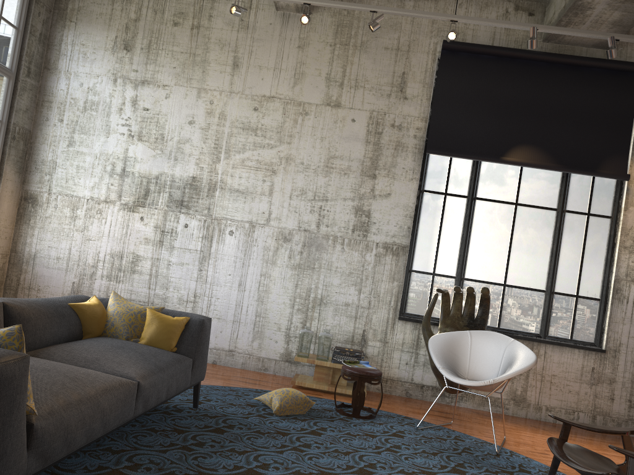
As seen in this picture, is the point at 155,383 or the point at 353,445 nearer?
the point at 155,383

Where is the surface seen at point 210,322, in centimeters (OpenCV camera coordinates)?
(-92, 58, 475)

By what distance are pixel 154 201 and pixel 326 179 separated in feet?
7.45

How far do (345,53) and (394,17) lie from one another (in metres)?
0.78

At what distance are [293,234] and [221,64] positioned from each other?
95.9 inches

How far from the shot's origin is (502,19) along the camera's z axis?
6951 millimetres

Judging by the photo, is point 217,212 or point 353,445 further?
point 217,212

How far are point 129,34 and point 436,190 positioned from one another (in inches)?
179

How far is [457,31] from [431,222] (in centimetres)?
246

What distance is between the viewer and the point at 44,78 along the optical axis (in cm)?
737

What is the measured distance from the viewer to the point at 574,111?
681 centimetres

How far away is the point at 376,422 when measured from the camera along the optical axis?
5.32 meters

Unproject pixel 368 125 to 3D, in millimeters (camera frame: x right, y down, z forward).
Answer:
(653, -1654, 7012)

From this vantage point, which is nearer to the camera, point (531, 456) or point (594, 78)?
point (531, 456)

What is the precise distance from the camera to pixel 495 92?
22.6ft

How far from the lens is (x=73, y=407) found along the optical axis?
2.74 meters

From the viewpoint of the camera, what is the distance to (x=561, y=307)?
22.4ft

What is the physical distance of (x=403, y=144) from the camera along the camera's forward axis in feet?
22.9

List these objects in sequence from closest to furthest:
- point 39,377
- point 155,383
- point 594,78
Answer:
point 39,377, point 155,383, point 594,78

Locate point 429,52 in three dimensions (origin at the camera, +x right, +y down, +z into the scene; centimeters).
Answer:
(144, -258, 700)

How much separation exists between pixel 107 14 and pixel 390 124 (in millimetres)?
4076

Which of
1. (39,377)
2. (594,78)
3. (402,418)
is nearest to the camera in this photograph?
(39,377)

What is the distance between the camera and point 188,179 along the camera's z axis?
23.5 feet
